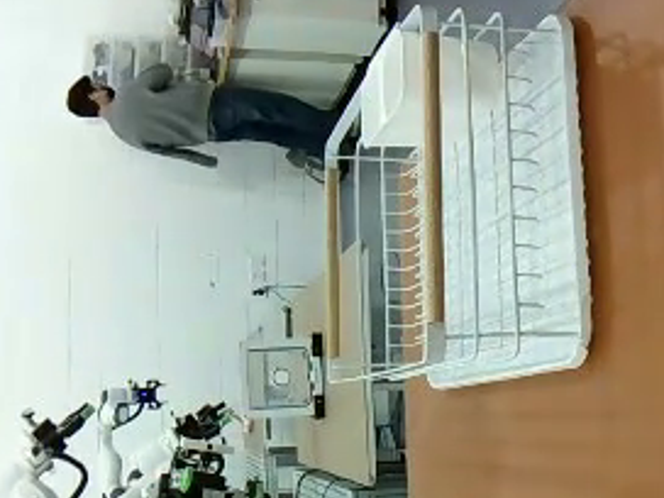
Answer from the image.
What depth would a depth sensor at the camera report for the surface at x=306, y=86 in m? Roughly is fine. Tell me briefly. Maybe 5.3 meters.
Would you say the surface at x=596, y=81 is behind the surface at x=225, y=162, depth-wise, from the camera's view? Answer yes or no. No
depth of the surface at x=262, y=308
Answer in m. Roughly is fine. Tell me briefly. About 5.6 meters from the camera.
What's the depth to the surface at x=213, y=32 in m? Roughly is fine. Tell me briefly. 5.2 meters or so.
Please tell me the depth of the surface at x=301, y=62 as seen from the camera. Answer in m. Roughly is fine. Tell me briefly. The surface at x=301, y=62 sits about 5.2 meters away.
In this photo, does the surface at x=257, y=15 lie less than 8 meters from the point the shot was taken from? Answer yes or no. Yes
